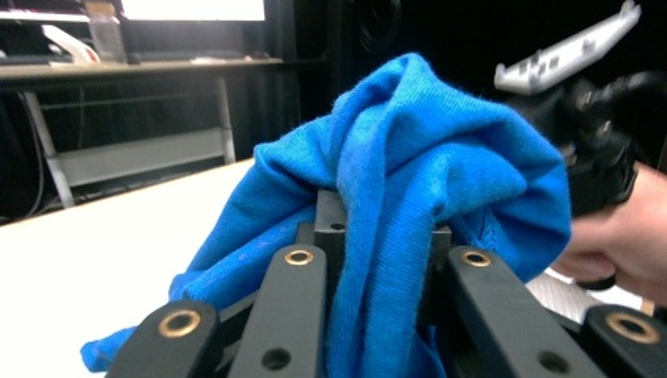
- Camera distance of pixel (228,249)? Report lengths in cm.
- Its depth is about 10.6 centimetres.
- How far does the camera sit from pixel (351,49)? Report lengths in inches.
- It's roughly 57.9 inches from the lens.
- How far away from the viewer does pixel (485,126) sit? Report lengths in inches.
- Somewhere near 3.2 inches.
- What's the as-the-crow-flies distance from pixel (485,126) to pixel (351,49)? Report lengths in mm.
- They're about 1510 millimetres apart.
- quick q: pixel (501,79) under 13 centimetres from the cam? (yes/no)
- No
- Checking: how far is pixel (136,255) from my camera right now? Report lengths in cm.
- About 34.8 centimetres from the camera.
